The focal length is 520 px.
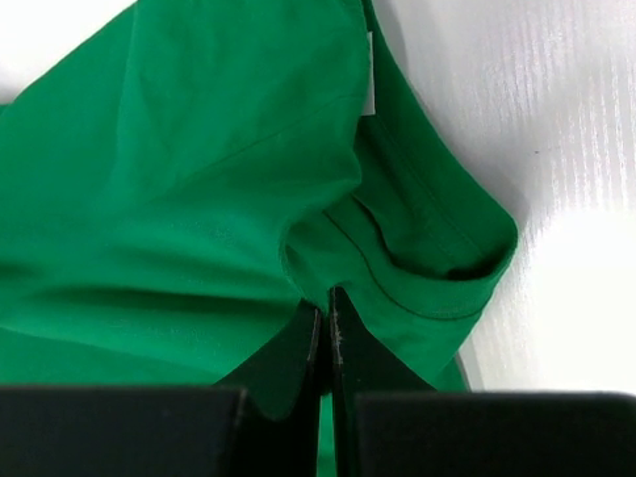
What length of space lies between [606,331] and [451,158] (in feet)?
0.30

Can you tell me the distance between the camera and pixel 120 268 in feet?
1.01

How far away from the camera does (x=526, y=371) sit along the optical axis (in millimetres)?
219

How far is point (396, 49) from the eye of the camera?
0.20 m

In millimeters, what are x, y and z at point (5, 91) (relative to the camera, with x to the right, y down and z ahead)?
(-208, -98, 345)

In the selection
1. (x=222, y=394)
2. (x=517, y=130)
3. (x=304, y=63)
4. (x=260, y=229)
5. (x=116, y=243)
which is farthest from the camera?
(x=116, y=243)

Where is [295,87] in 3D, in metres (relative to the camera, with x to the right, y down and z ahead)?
(-0.009, -0.063, 0.213)

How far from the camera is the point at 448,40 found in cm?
18.8

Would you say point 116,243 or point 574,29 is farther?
point 116,243

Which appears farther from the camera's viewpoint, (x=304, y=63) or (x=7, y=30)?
(x=7, y=30)

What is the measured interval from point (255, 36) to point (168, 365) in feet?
0.72

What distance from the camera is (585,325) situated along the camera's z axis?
0.653ft

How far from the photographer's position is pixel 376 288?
0.719ft

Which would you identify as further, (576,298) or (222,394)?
(576,298)

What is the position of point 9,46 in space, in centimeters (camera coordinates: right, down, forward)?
(-19.4, -12.1, 32.5)

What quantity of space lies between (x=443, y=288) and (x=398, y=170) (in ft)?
0.17

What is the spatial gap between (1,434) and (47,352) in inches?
17.98

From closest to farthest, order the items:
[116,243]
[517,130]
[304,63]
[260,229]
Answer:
[517,130] < [304,63] < [260,229] < [116,243]

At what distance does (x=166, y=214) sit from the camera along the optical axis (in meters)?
0.27

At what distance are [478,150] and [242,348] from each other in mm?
163

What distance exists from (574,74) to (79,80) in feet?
0.83

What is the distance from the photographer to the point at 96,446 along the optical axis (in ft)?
0.11

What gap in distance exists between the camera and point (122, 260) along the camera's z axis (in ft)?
1.00
